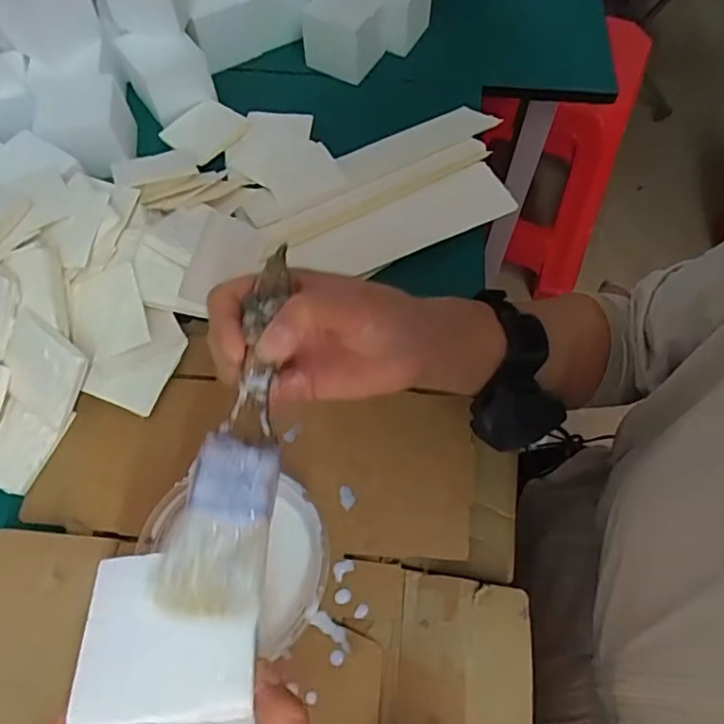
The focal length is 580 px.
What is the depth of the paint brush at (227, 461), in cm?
26.7
